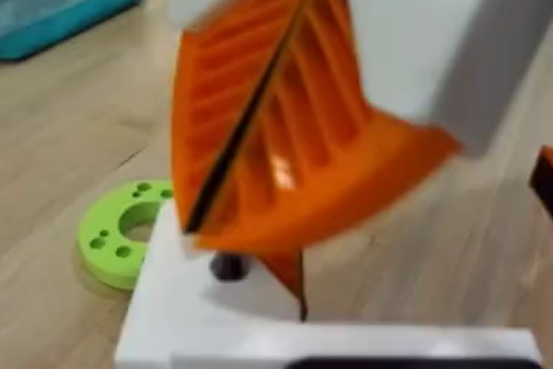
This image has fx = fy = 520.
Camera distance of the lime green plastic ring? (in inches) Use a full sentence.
The lime green plastic ring is at a depth of 13.0 inches.
